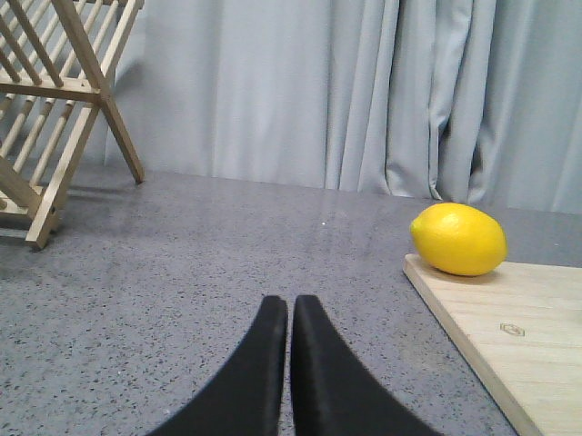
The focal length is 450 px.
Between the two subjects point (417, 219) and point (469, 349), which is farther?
point (417, 219)

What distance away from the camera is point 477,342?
1.015 feet

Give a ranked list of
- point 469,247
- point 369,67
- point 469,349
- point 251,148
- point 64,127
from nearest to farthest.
point 469,349 → point 469,247 → point 64,127 → point 369,67 → point 251,148

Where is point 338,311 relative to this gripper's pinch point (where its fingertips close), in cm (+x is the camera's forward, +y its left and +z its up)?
(24.9, -3.9, -5.8)

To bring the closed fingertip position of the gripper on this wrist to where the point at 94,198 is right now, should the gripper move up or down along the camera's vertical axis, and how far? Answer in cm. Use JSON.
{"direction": "up", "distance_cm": 3.5}

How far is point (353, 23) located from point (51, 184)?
510 millimetres

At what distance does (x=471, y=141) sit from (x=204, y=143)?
1.466 ft

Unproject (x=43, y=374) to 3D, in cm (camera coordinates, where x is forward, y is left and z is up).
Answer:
(25.9, 14.2, -10.0)

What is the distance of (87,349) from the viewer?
0.28 metres

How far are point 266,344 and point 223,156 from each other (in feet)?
2.32

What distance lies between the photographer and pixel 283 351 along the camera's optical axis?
0.09 metres

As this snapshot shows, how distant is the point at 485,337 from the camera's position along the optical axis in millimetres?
318

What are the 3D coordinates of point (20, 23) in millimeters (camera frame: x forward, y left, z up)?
(415, 249, 162)

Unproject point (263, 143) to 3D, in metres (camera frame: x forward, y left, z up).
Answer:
(0.768, 0.049, 0.097)

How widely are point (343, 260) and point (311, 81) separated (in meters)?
0.36

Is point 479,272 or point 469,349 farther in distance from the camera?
point 479,272

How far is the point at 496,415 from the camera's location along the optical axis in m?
0.27

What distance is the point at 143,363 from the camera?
277mm

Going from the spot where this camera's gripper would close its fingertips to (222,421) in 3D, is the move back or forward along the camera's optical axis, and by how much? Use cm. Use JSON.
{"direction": "back", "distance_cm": 5.3}

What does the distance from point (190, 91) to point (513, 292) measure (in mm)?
561

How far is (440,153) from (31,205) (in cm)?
61.0

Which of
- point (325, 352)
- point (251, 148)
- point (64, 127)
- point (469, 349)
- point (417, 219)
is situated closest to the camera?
point (325, 352)

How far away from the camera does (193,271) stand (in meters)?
0.41

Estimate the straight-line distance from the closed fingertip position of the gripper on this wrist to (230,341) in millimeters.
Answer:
207

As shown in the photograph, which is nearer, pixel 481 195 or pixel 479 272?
pixel 479 272

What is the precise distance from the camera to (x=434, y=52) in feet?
2.31

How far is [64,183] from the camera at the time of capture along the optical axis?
1.467 feet
